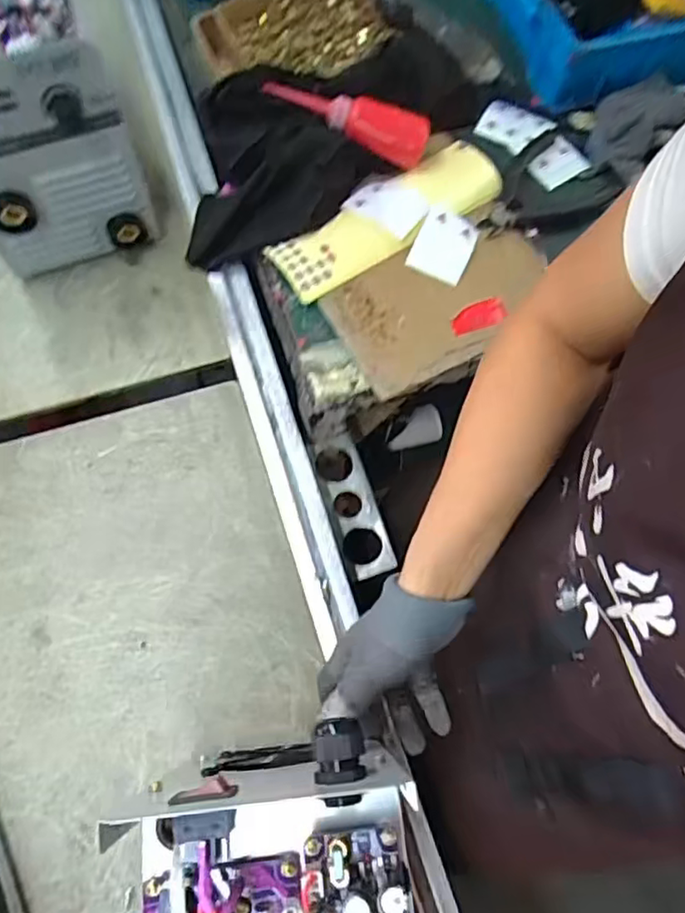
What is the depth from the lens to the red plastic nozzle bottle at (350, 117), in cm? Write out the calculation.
Edges: (264, 84), (420, 161)
Actual size parallel to the image plane ≈ 18.3 cm
Apparent size = √((420 − 264)² + (161 − 84)²) = 174 px
Focal length ≈ 610 px
Depth = focal length × actual size ÷ apparent size = 610 × 18.3 ÷ 174 = 64.2 cm
